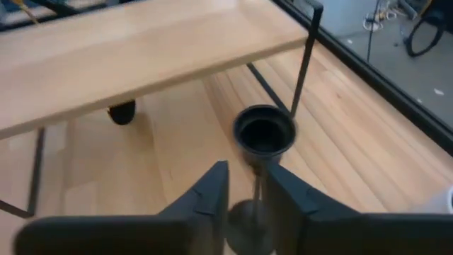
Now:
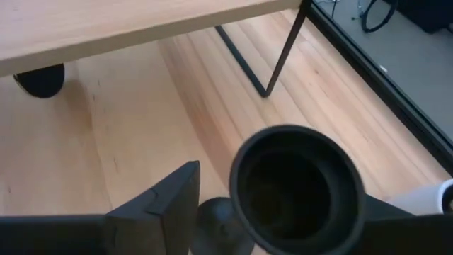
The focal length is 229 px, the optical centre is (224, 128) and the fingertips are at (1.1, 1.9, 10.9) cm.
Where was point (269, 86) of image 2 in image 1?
[292, 108]
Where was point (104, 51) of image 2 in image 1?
[161, 89]
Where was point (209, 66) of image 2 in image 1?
[242, 97]
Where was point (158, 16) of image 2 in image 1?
[201, 62]
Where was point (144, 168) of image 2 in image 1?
[191, 177]
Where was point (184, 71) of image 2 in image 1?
[222, 101]
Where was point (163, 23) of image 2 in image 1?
[203, 66]
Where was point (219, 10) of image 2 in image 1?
[245, 54]
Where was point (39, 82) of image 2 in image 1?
[120, 113]
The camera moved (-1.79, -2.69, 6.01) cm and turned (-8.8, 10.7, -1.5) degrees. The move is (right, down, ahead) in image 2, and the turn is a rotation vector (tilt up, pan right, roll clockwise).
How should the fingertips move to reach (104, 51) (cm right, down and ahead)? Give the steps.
In image 1: (161, 89)
Lens distortion: small, but the parallax is too slight for a reliable depth
Depth: about 15.0 cm
Right of the camera = (x - centre x) * depth / focal length = (104 - 224) * 15.0 / 229 = -7.9 cm
Down from the camera = (y - centre y) * depth / focal length = (51 - 128) * 15.0 / 229 = -5.0 cm
Offset = (right, down, depth) - fingertips = (-7.9, -5.0, 15.0) - (1.1, 1.9, 10.9) = (-9.0, -6.9, 4.1) cm
Is that point where the fingertips would close? no
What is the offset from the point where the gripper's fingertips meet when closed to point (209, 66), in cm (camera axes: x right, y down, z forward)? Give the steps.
In image 1: (242, 97)
Lens distortion: small
Without the rotation = (242, 97) rotated by (8.8, -10.7, 1.5) degrees = (200, 60)
Parallax in x = 200 - 209 = -9 px, too small to triangulate
Depth: about 33.1 cm
Right of the camera = (x - centre x) * depth / focal length = (209 - 224) * 33.1 / 229 = -2.2 cm
Down from the camera = (y - centre y) * depth / focal length = (66 - 128) * 33.1 / 229 = -9.0 cm
Offset = (right, down, depth) - fingertips = (-2.2, -9.0, 33.1) - (1.1, 1.9, 10.9) = (-3.3, -10.9, 22.2) cm
Is that point where the fingertips would close? no
